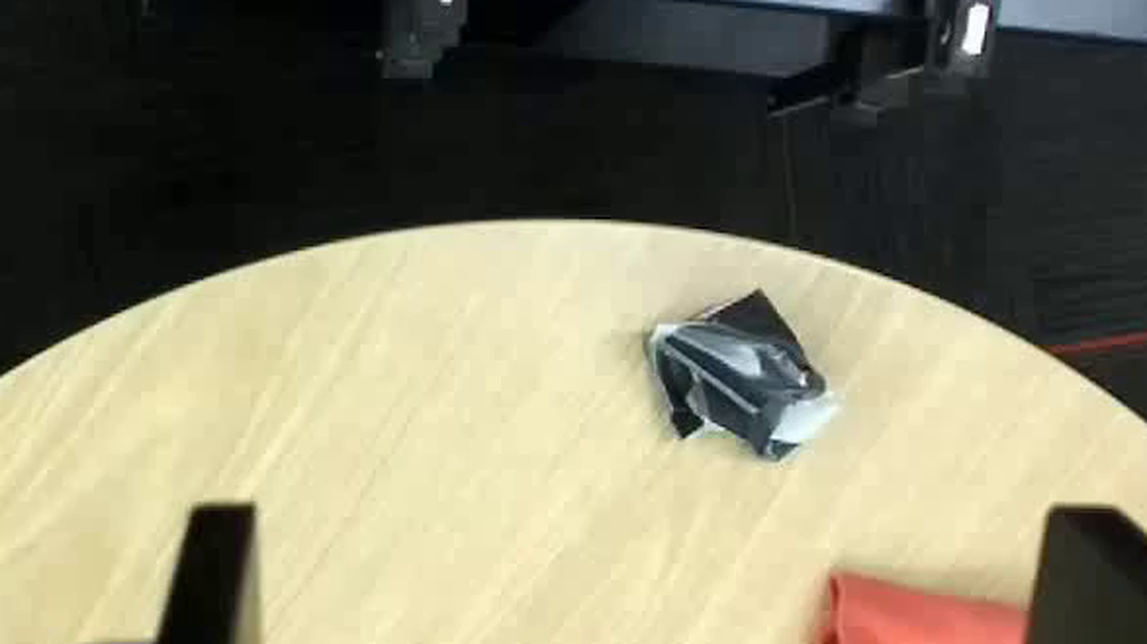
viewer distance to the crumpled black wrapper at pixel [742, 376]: 0.610 m
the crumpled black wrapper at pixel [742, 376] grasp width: 0.063 m
